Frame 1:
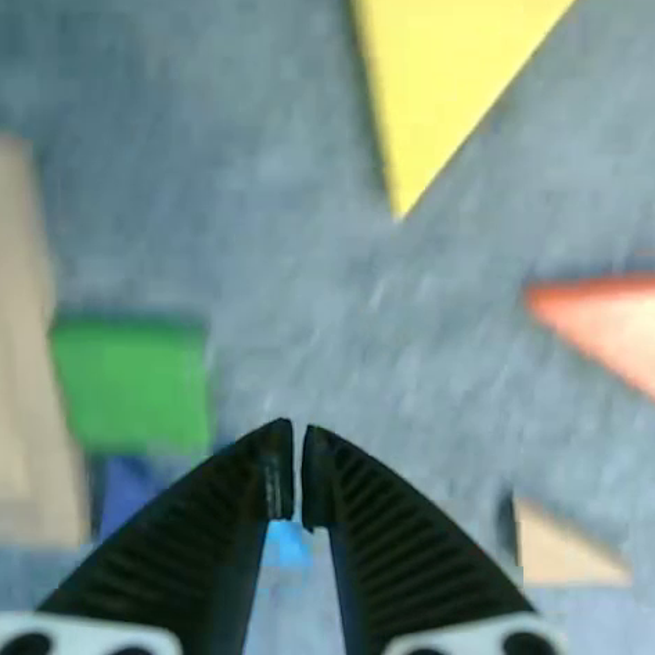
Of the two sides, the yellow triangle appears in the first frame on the right.
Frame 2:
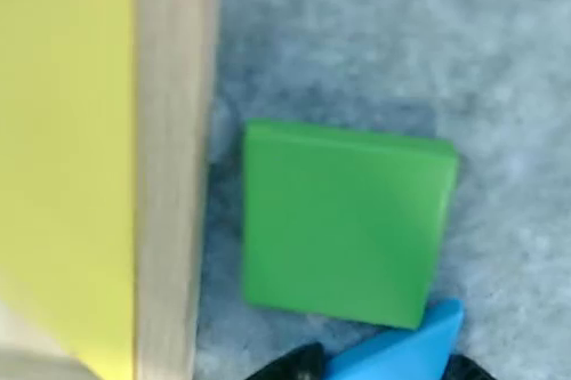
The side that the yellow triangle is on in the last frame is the left.
